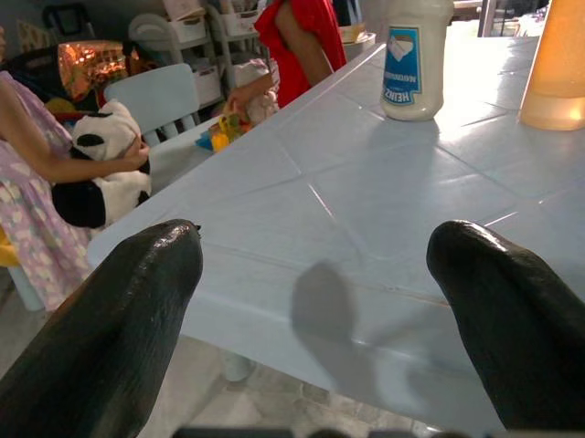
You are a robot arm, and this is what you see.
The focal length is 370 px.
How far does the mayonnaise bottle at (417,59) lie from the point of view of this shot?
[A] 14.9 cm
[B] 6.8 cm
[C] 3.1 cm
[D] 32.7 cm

D

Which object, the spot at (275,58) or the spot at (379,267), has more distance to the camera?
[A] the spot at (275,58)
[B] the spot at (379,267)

A

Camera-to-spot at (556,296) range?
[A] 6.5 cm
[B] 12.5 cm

A

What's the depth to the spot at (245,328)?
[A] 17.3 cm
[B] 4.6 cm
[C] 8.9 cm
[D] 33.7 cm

A

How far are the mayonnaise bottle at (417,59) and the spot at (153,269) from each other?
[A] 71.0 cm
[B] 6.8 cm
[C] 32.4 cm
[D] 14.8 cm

C

